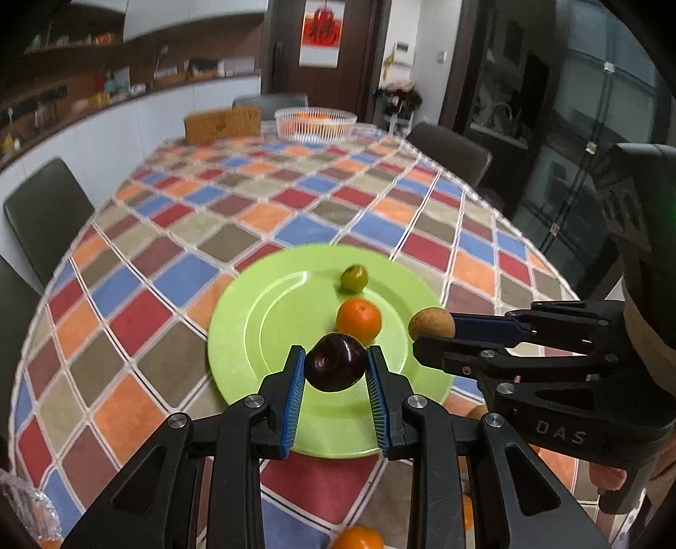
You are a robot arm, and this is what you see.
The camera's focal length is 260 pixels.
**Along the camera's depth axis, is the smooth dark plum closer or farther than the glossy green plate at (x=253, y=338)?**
Closer.

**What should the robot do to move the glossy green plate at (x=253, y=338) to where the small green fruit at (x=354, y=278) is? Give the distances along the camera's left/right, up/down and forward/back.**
Right: 89 mm; up: 53 mm; forward: 41 mm.

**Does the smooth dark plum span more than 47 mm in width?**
No.

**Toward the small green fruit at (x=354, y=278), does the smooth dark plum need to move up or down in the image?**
Up.

